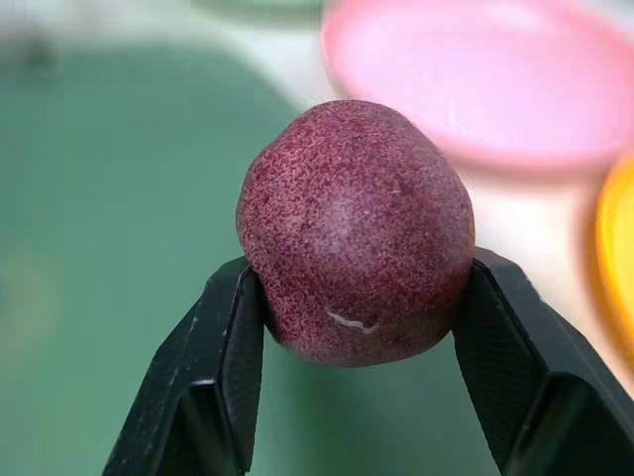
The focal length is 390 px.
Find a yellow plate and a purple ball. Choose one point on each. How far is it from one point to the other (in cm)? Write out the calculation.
Yellow plate: pixel (615, 220), depth ≈ 17.6 cm
Purple ball: pixel (355, 212), depth ≈ 7.1 cm
Difference across the image ≈ 13.1 cm
Depth difference = 17.6 − 7.1 = 10.5 cm
Straight-line distance = √(difference across the image² + depth difference²) = √(13.1² + 10.5²) = 16.8 cm
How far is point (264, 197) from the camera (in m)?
0.08
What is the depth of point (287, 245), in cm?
7.4
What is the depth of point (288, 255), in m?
0.07
